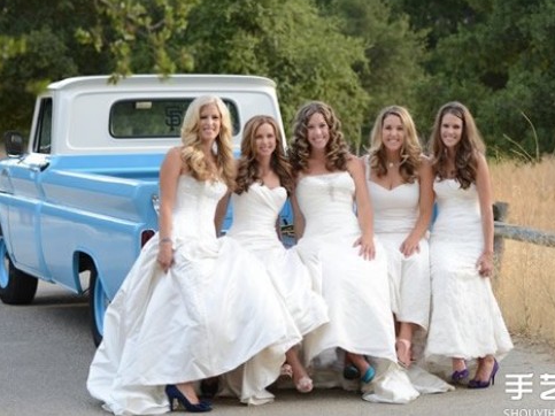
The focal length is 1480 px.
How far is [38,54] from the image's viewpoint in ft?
81.0

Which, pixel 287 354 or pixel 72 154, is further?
pixel 72 154

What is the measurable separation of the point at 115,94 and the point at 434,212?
4034 millimetres

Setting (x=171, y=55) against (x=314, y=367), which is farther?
(x=171, y=55)

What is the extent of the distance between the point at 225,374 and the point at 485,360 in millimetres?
1555

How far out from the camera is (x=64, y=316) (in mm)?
12544

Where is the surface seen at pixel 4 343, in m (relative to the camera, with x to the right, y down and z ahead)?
(-2.03, 1.00, 11.03)

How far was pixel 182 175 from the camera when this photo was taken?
28.4 feet

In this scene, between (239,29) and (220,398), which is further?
(239,29)

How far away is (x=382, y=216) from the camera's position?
9020 millimetres

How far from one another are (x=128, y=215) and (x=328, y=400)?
1899 millimetres

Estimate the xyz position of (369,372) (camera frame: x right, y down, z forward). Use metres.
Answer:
(0.52, 0.93, 8.38)

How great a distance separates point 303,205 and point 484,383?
1498 millimetres

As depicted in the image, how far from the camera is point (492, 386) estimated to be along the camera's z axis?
8798mm

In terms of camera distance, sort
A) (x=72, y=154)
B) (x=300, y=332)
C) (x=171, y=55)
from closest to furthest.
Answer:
(x=300, y=332) < (x=72, y=154) < (x=171, y=55)

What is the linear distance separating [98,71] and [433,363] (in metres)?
18.3

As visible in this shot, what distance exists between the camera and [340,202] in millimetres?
8841

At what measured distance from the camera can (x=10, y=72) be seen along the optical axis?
25.2 meters

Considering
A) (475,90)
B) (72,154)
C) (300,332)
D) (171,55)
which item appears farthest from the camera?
(475,90)

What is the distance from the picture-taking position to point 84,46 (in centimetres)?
2600

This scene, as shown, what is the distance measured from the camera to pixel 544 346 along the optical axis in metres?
10.2

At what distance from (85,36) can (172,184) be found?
3721mm

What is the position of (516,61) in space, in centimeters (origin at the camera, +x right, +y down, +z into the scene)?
(424, -260, 2627)
